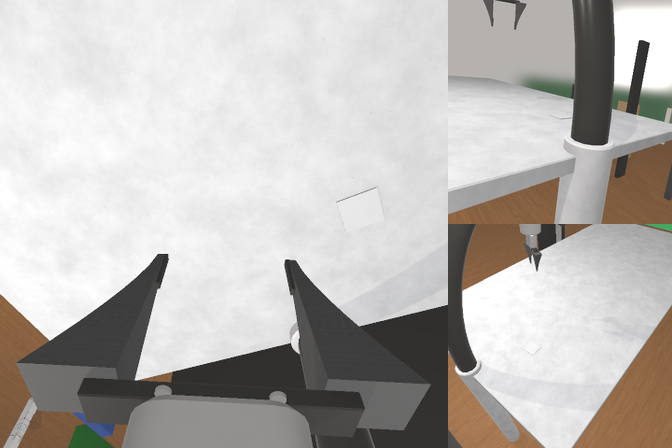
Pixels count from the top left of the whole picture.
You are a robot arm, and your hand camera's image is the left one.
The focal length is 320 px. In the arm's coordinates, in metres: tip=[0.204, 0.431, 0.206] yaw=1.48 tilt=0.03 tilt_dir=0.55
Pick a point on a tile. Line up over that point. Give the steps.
Tile: pixel (360, 210)
Going straight down, the gripper lands at: (228, 130)
Gap right in the image ≈ 0.181 m
Gap up in the image ≈ -0.101 m
Image right, in the arm's axes = (cos(yaw), sin(yaw)) = (cos(1.48), sin(1.48)) = (0.091, 0.996)
Image up, in the arm's axes = (-sin(yaw), cos(yaw)) = (-0.996, 0.091)
Move = gap right × image right + gap up × image up = 0.181 × (0.091, 0.996) + (-0.101) × (-0.996, 0.091) = (0.117, 0.171) m
Target = tip + move = (0.204, 0.431) + (0.117, 0.171) = (0.321, 0.602) m
Length of the move = √(0.117² + 0.171²) = 0.207 m
Lined up already (within 0.02 m)? 0.207 ≥ 0.02, so no
